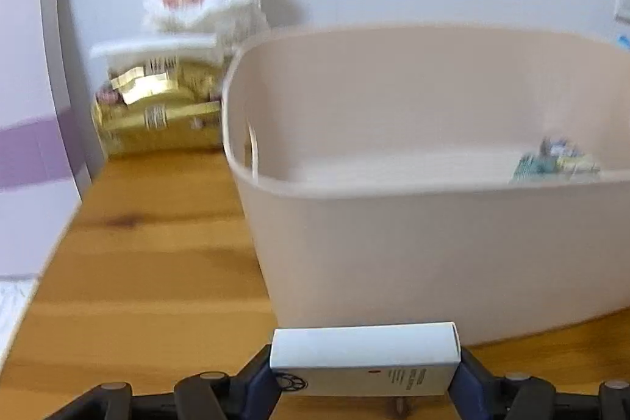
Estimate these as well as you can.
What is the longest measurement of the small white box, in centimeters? roughly 5.4 cm
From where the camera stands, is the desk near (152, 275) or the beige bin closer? the beige bin
